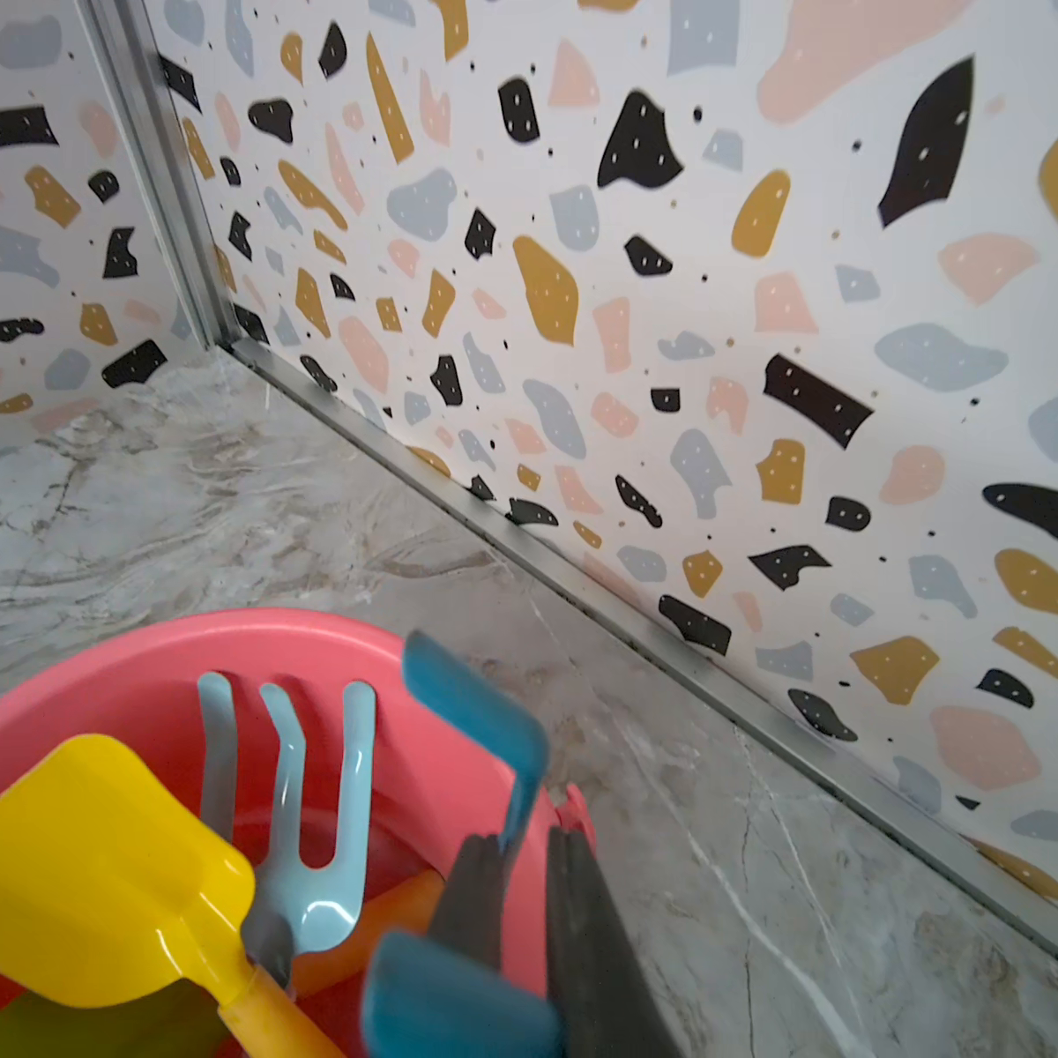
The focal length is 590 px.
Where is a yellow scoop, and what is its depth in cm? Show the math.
Location: (84, 887)
Endpoints: (102, 1006), (199, 822)
Size in the image = √((199 − 102)² + (1006 − 822)²) = 208 px
True size ≈ 6.5 cm
Depth = focal length × true size ÷ size in the image = 590 × 6.5 ÷ 208 = 18.4 cm
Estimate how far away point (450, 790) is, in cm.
22.8
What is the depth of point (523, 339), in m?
0.380
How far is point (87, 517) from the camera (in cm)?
43.8
